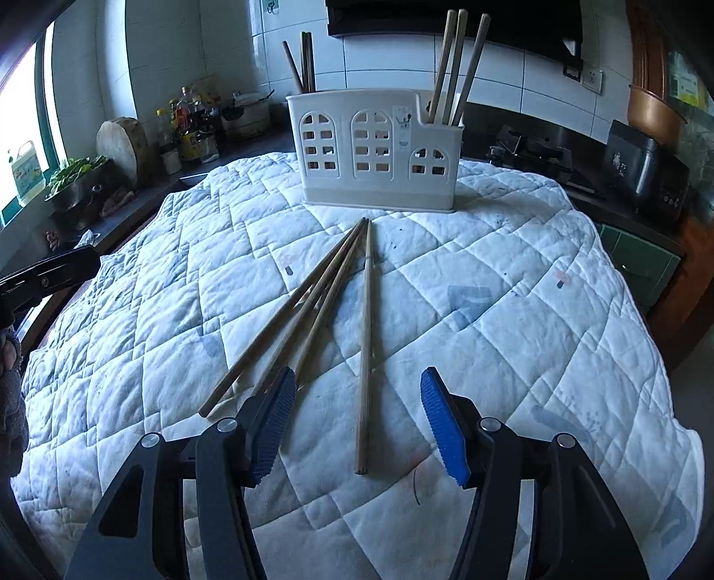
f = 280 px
Operator: Is it the case that the spot at pixel [365, 424] is closer to the camera than the spot at pixel [452, 119]? (Y/N)
Robot: Y
Operator: Is it the case that the spot at pixel [359, 515] is closer to the camera than the spot at pixel [487, 341]? (Y/N)
Robot: Y
Operator: Is it the case that the spot at pixel [158, 432] is closer to the camera than the spot at pixel [352, 87]? (Y/N)
Robot: Y
